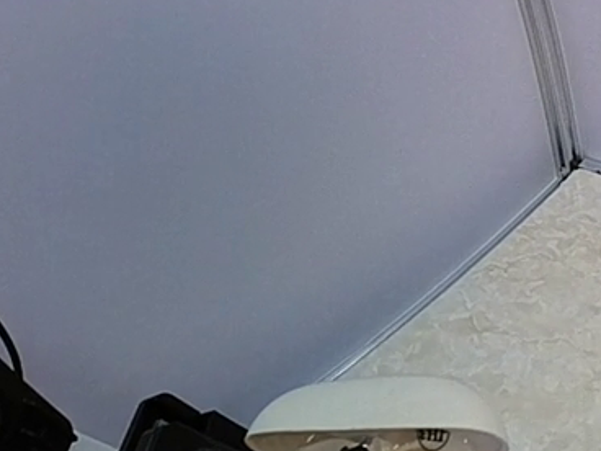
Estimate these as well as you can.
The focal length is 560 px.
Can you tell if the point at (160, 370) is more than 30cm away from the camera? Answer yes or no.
yes

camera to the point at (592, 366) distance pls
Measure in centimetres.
about 48.2cm

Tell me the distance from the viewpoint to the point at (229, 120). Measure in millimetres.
about 502mm

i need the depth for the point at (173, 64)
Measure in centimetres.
about 45.8cm

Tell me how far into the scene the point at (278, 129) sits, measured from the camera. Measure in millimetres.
about 530mm

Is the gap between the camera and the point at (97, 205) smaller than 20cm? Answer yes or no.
no

